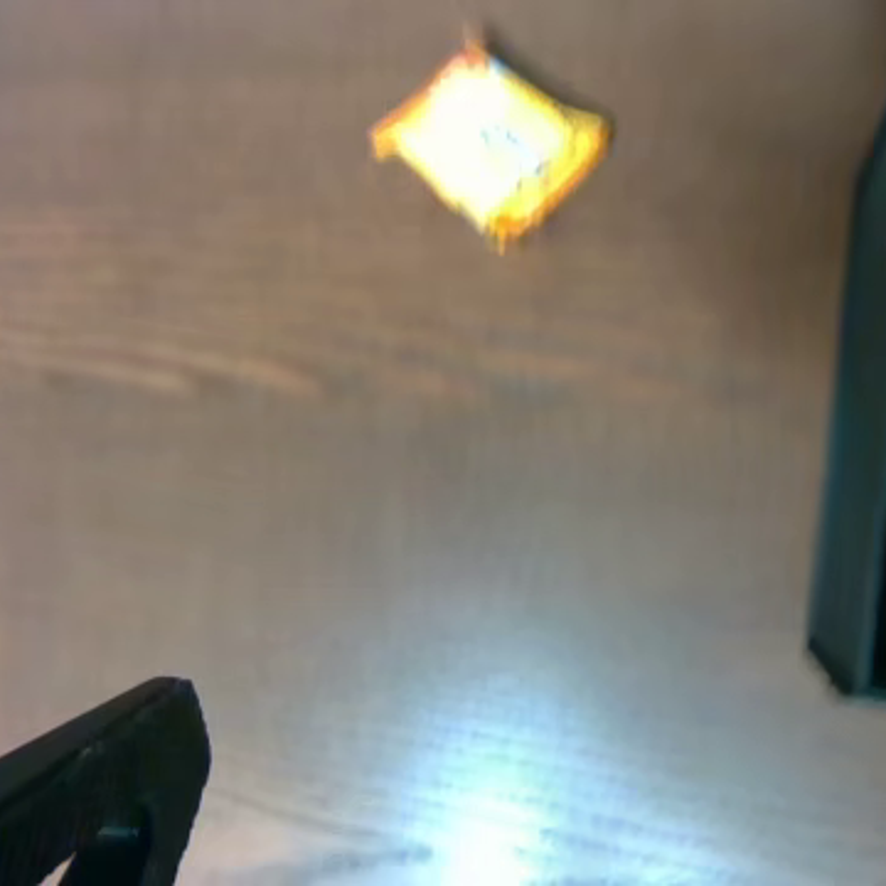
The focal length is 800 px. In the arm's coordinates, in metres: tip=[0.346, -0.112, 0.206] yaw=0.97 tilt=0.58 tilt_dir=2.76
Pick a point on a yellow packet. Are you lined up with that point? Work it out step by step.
Yellow packet: pixel (490, 139)
Spot straight below the gripper: (644, 594)
Error right in the picture ≈ -0.055 m
Error up in the picture ≈ 0.173 m
Picture right, in the arm's axes = (cos(yaw), sin(yaw)) = (cos(0.97), sin(0.97)) = (0.565, 0.825)
Picture up, in the arm's axes = (-sin(yaw), cos(yaw)) = (-0.825, 0.565)
Move = error right × picture right + error up × picture up = -0.055 × (0.565, 0.825) + 0.173 × (-0.825, 0.565) = (-0.174, 0.052) m
New position = tip + move = (0.346, -0.112) + (-0.174, 0.052) = (0.172, -0.060) m
Length of the move = √((-0.174)² + 0.052²) = 0.182 m
Lined up (within 0.02 m)? 0.182 ≥ 0.02, so no
